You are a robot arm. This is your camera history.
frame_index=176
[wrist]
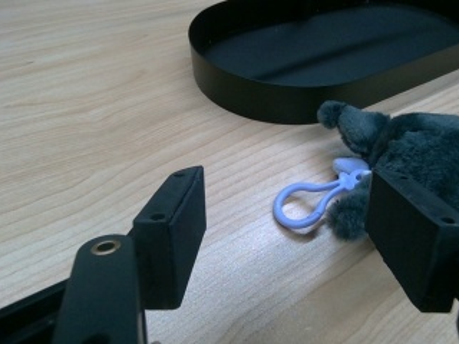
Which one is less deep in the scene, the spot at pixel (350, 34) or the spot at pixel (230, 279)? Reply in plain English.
The spot at pixel (350, 34) and the spot at pixel (230, 279) differ in depth, and the closer of them is the spot at pixel (230, 279).
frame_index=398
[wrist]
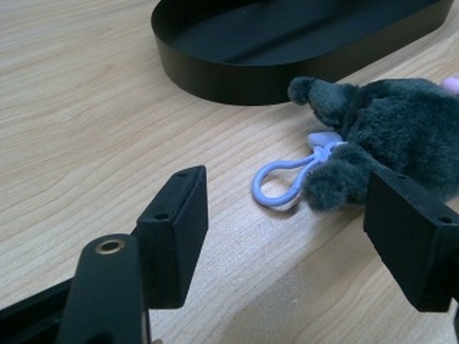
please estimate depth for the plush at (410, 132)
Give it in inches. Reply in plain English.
The distance between the camera and the plush at (410, 132) comes out to 4.9 inches.
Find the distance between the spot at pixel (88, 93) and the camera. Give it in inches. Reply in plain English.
The photo places the spot at pixel (88, 93) at a depth of 9.2 inches.
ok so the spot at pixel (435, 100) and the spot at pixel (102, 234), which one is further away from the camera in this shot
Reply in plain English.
Between the spot at pixel (435, 100) and the spot at pixel (102, 234), the one lying at greater depth is the spot at pixel (102, 234).
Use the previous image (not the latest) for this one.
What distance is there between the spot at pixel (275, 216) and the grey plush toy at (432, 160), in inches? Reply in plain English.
The Euclidean distance from the spot at pixel (275, 216) to the grey plush toy at (432, 160) measures 3.0 inches.
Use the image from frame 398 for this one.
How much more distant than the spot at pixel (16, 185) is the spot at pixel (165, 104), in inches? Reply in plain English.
The distance from the camera to the spot at pixel (165, 104) minus the distance to the spot at pixel (16, 185) comes out to 1.5 inches.
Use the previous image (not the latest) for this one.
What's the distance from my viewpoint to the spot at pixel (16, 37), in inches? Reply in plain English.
The range from the camera to the spot at pixel (16, 37) is 11.9 inches.
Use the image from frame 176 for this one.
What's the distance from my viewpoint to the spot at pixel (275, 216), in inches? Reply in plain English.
The camera depth at the spot at pixel (275, 216) is 6.3 inches.
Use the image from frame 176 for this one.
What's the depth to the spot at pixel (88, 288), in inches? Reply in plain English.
The photo places the spot at pixel (88, 288) at a depth of 2.3 inches.
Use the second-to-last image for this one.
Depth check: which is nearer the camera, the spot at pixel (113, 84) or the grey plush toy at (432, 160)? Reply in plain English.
Of the spot at pixel (113, 84) and the grey plush toy at (432, 160), the camera is closer to the grey plush toy at (432, 160).
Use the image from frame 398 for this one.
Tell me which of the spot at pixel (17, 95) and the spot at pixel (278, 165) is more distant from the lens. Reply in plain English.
Comparing the spot at pixel (278, 165) and the spot at pixel (17, 95), the more distant object is the spot at pixel (17, 95).
